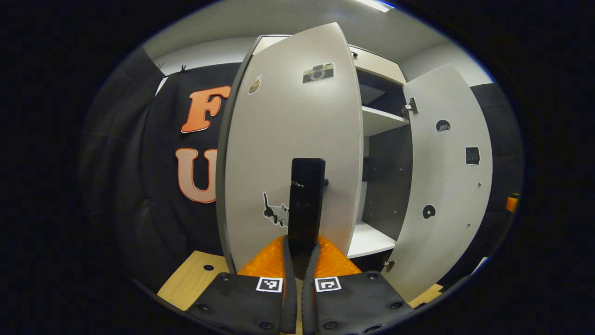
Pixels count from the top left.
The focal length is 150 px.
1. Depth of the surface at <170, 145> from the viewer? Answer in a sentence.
The distance between the lens and the surface at <170, 145> is 325 mm.
